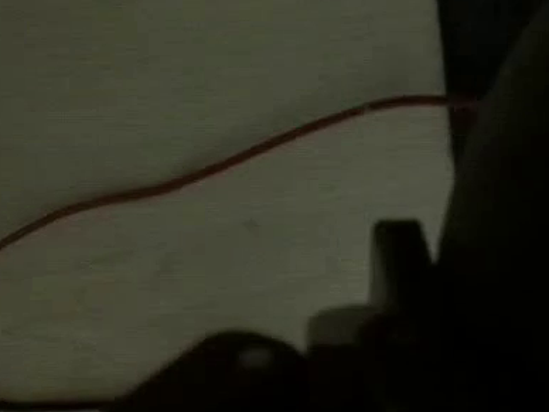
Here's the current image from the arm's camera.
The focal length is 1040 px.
In this image, the depth of the headband seen at (538, 125) is roughly 12.3 centimetres.
In this image, the depth of the surface at (228, 218) is roughly 36.2 centimetres.
In this image, the depth of the surface at (162, 401) is roughly 11.9 centimetres.
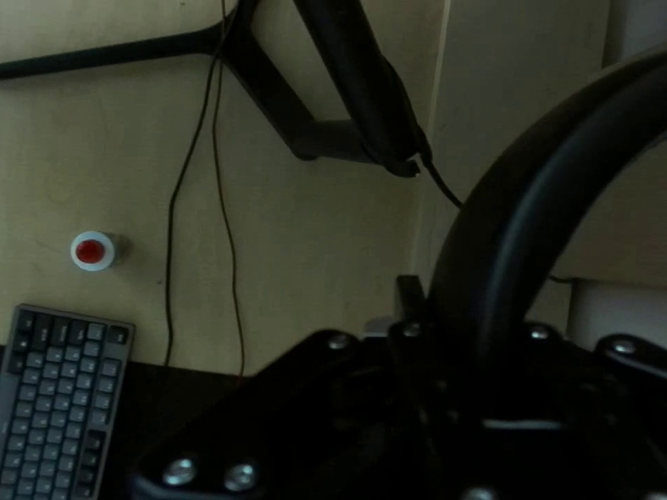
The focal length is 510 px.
In this image, the depth of the curved headband seen at (538, 188) is roughly 11.2 centimetres.
In this image, the depth of the surface at (216, 111) is roughly 65.1 centimetres.
In this image, the depth of the surface at (280, 30) is roughly 66.6 centimetres.
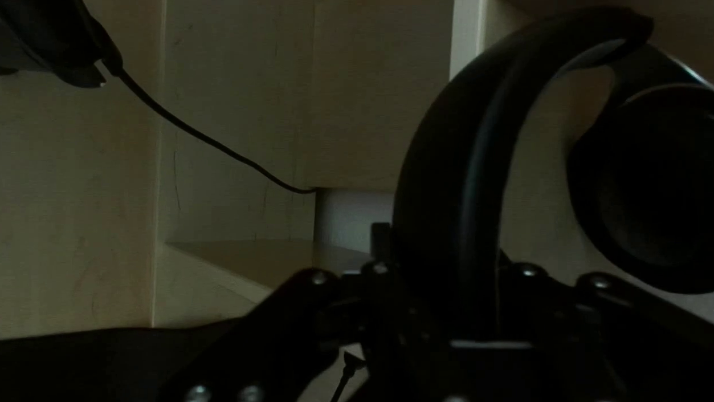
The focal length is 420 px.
In this image, the depth of the headband seen at (448, 167) is roughly 12.2 centimetres.
In this image, the depth of the surface at (216, 151) is roughly 58.9 centimetres.
In this image, the depth of the surface at (413, 126) is roughly 53.0 centimetres.
